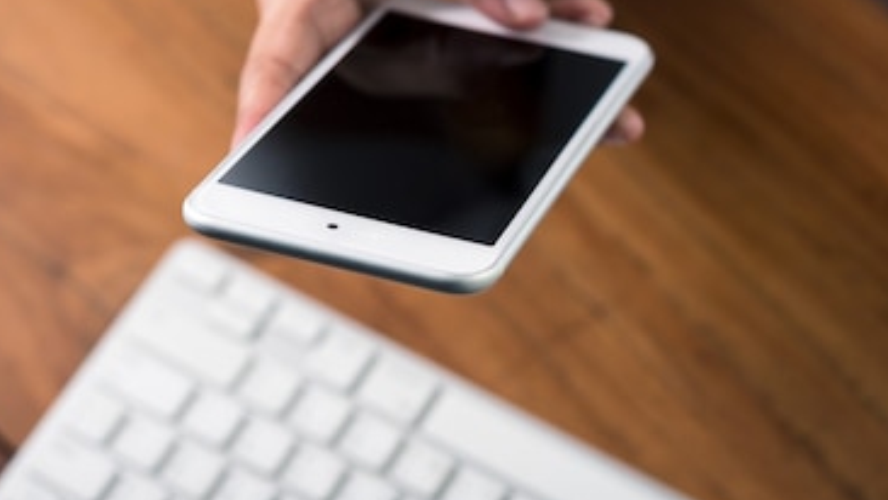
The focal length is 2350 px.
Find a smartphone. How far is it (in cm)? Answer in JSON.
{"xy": [425, 146], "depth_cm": 52.8}
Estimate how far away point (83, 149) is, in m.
0.601
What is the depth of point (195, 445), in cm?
56.0
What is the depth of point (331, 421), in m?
0.561
